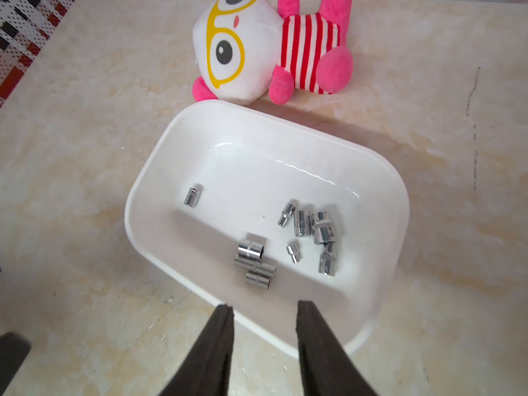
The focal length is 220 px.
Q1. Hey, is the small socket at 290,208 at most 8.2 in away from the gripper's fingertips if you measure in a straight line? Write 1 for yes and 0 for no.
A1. 1

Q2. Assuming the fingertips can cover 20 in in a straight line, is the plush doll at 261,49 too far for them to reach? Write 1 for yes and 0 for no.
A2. 0

